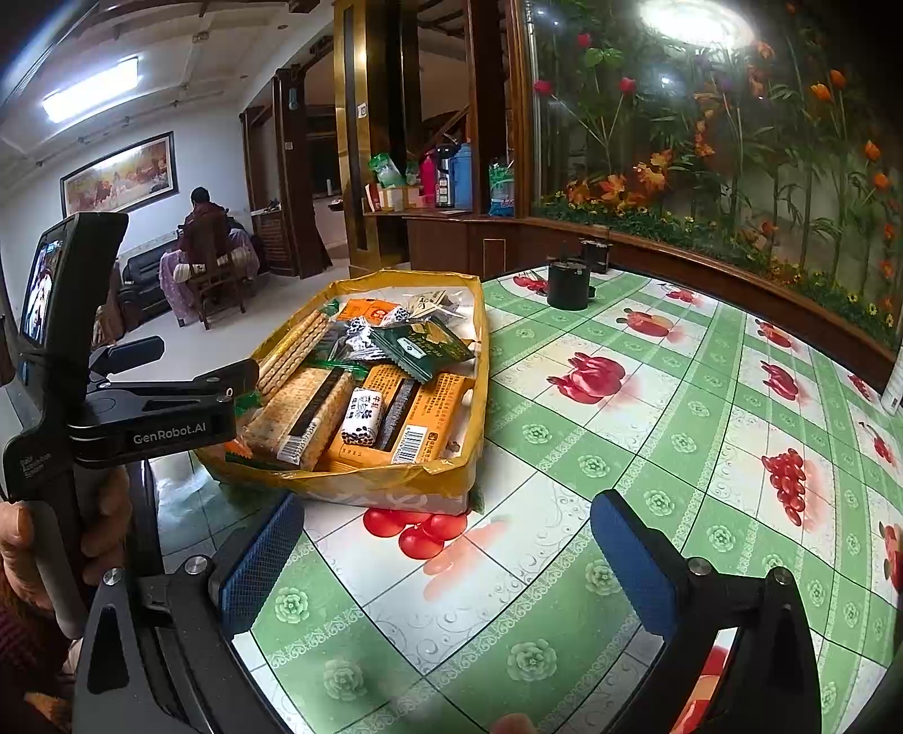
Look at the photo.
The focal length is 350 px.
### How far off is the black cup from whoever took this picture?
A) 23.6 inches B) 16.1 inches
B

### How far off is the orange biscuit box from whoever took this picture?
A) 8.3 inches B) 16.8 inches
A

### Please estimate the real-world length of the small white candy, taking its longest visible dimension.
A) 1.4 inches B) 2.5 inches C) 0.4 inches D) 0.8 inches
A

